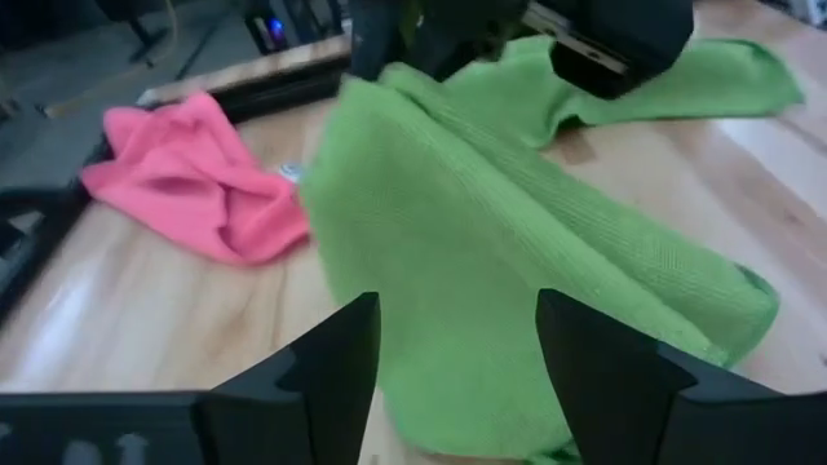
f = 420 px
Measured at the fingertips, my distance to the pink towel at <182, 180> is 14.8 in.
The gripper's remaining advance to be level with the green cloth at <443, 213> is 2.2 in.
Depth aside, aligning with the green cloth at <443, 213> needs a move of 0.0 in to the left and 0.4 in up.
